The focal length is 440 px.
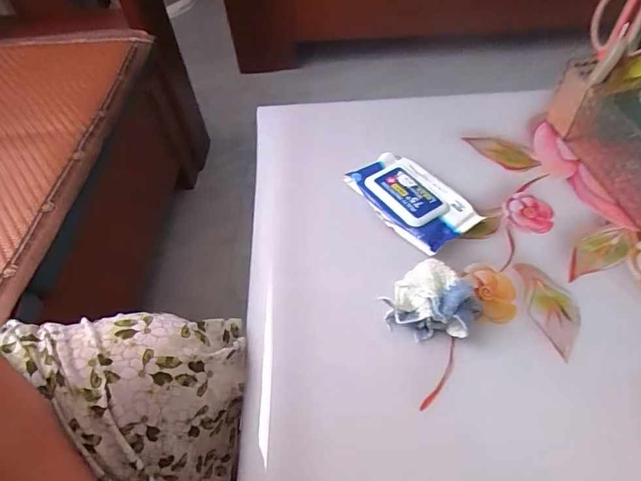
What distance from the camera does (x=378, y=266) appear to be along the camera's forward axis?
2.432 ft

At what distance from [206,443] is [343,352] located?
0.419 metres

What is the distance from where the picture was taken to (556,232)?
50.7cm

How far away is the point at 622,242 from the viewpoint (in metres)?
0.488

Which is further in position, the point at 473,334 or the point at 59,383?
the point at 473,334

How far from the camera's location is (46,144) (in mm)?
687

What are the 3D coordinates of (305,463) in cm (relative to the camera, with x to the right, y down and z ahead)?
(-2.8, 41.6, 81.6)

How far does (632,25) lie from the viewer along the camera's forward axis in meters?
0.536

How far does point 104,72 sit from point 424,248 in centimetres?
69.7

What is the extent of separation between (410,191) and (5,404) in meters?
0.430

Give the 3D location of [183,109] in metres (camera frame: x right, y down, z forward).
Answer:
(-0.339, -0.326, 1.085)

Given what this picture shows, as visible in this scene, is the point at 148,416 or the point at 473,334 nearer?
the point at 148,416

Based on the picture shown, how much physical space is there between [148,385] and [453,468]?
0.531m

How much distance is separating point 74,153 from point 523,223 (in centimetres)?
64.6

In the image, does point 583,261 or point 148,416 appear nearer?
point 148,416

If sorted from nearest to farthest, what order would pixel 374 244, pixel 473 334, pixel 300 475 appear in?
pixel 473 334 < pixel 374 244 < pixel 300 475

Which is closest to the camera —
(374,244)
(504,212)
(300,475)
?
(504,212)

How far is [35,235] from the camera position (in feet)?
1.838

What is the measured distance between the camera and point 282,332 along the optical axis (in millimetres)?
824

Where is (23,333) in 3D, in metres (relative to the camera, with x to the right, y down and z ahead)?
(-0.262, 0.082, 0.387)

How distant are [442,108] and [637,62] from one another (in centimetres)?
24.9

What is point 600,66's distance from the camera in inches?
22.00

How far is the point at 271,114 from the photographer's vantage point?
719mm
